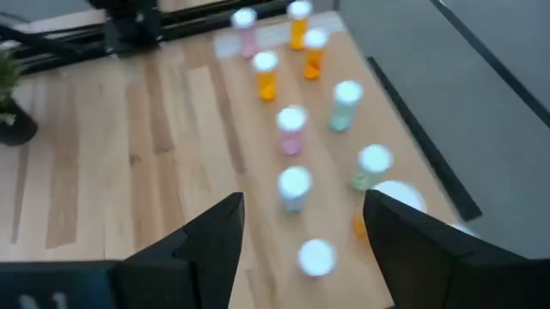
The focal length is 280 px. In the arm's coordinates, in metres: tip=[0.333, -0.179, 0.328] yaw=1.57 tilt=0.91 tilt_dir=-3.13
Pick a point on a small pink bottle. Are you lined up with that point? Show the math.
Small pink bottle: pixel (293, 115)
Where the gripper would land, going straight down: (294, 275)
Offset right in the picture ≈ 0.001 m
Offset up in the picture ≈ 0.138 m
Picture right, in the arm's axes = (cos(yaw), sin(yaw)) = (cos(1.57), sin(1.57)) = (0.001, 1.000)
Picture up, in the arm's axes = (-sin(yaw), cos(yaw)) = (-1.000, 0.001)
Move = offset right × picture right + offset up × picture up = 0.001 × (0.001, 1.000) + 0.138 × (-1.000, 0.001) = (-0.138, 0.001) m
Target = tip + move = (0.333, -0.179) + (-0.138, 0.001) = (0.195, -0.178) m
Length of the move = √((-0.138)² + 0.001²) = 0.138 m
Lined up (within 0.02 m)? 0.138 ≥ 0.02, so no
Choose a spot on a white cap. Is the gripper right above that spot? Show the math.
White cap: pixel (318, 257)
Where the gripper would land, going straight down: (294, 275)
Offset right in the picture ≈ 0.018 m
Offset up in the picture ≈ 0.004 m
Picture right, in the arm's axes = (cos(yaw), sin(yaw)) = (cos(1.57), sin(1.57)) = (0.001, 1.000)
Picture up, in the arm's axes = (-sin(yaw), cos(yaw)) = (-1.000, 0.001)
Move = offset right × picture right + offset up × picture up = 0.018 × (0.001, 1.000) + 0.004 × (-1.000, 0.001) = (-0.004, 0.018) m
Target = tip + move = (0.333, -0.179) + (-0.004, 0.018) = (0.329, -0.161) m
Length of the move = √((-0.004)² + 0.018²) = 0.018 m
Lined up (within 0.02 m)? 0.018 < 0.02, so yes
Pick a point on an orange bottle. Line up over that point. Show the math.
Orange bottle: pixel (315, 39)
Where the gripper would land, going straight down: (294, 275)
Offset right in the picture ≈ 0.030 m
Offset up in the picture ≈ 0.246 m
Picture right, in the arm's axes = (cos(yaw), sin(yaw)) = (cos(1.57), sin(1.57)) = (0.001, 1.000)
Picture up, in the arm's axes = (-sin(yaw), cos(yaw)) = (-1.000, 0.001)
Move = offset right × picture right + offset up × picture up = 0.030 × (0.001, 1.000) + 0.246 × (-1.000, 0.001) = (-0.246, 0.030) m
Target = tip + move = (0.333, -0.179) + (-0.246, 0.030) = (0.087, -0.149) m
Length of the move = √((-0.246)² + 0.030²) = 0.248 m
Lined up to begin with (within 0.02 m)? 0.248 ≥ 0.02, so no
